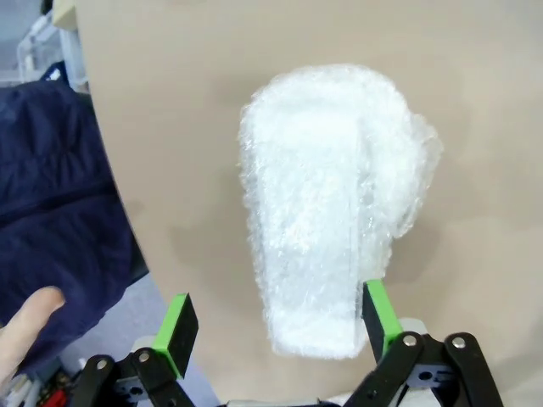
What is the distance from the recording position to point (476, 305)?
0.212 m

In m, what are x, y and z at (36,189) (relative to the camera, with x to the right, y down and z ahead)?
(-0.241, -0.019, 0.247)

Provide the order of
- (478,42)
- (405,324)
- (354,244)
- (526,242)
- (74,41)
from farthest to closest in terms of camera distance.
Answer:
1. (74,41)
2. (526,242)
3. (478,42)
4. (354,244)
5. (405,324)

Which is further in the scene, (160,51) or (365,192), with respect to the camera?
(160,51)

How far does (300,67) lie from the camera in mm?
188

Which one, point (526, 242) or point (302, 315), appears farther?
point (526, 242)

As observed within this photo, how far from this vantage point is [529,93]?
0.160m

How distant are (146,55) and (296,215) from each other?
174 millimetres

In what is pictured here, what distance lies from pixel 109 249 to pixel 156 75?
9.03 inches

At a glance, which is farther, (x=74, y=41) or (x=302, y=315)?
(x=74, y=41)

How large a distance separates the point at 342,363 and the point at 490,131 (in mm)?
226

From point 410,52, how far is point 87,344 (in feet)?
7.743

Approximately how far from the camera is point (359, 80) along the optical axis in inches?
4.53

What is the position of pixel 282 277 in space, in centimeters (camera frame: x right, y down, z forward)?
(0.4, 3.2, 14.2)

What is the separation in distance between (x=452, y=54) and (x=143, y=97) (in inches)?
8.86

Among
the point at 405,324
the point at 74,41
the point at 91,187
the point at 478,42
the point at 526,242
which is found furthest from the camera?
the point at 74,41

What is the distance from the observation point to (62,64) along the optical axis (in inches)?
42.92

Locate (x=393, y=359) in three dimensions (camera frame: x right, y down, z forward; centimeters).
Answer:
(3.6, 4.6, 8.2)

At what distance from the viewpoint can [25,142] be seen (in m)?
0.239

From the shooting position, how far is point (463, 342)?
83 mm

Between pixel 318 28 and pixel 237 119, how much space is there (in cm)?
8.3

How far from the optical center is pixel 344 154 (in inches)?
4.68

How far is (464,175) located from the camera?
18.8cm
